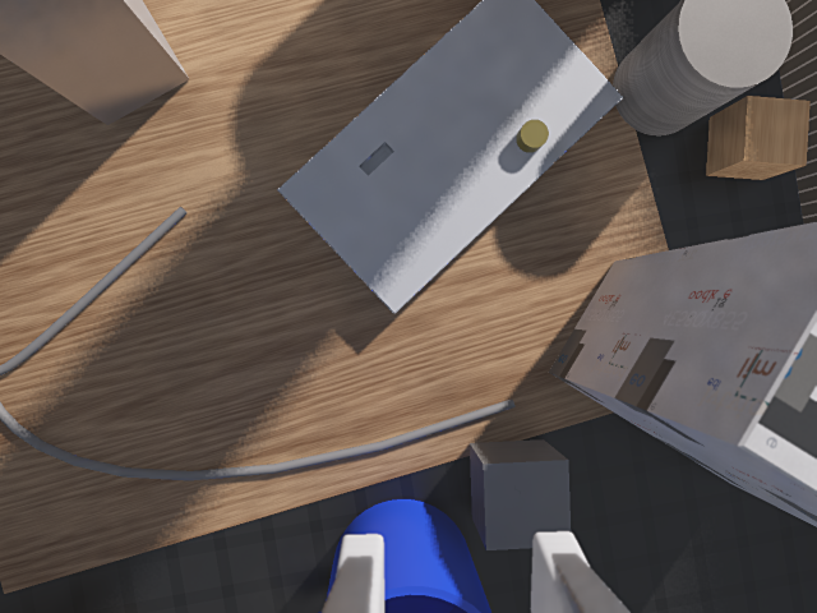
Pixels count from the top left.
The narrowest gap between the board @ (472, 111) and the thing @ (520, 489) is 75 millimeters.
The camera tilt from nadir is 3 degrees.
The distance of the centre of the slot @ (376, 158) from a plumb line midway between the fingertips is 121 millimeters.
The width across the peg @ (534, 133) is 13 millimeters.
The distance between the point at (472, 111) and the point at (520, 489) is 173 millimeters.
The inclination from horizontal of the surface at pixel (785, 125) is 0 degrees.
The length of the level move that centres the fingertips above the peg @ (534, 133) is 141 millimeters.
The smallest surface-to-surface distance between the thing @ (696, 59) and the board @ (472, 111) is 4 millimeters.
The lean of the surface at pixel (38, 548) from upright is 90 degrees.
